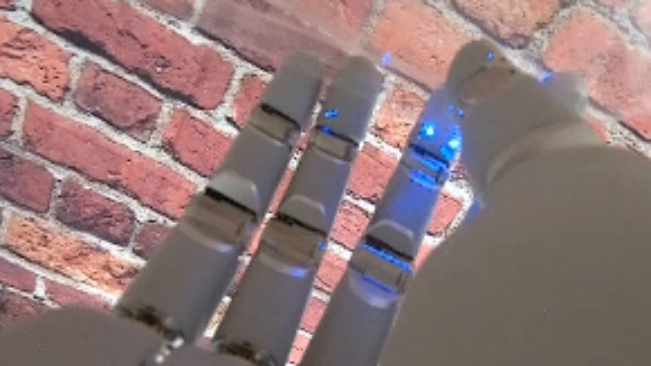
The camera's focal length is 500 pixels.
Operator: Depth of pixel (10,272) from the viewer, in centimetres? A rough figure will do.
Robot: It's about 67 centimetres away.
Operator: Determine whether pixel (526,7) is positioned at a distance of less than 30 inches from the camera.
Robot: yes
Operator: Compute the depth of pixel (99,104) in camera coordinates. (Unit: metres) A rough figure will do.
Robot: 0.56 metres.
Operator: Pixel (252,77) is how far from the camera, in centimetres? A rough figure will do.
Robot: Pixel (252,77) sits about 53 centimetres away.
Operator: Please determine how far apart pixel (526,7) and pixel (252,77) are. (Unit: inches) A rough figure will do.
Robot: Estimated: 11 inches.
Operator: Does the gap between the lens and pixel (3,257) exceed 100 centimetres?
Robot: no
